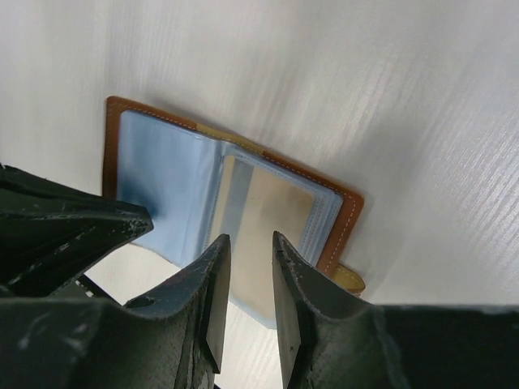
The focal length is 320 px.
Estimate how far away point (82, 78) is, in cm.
22.9
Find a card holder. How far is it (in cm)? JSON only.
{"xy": [206, 182], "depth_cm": 18.7}
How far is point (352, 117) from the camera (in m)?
0.15
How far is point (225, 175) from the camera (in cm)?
18.0
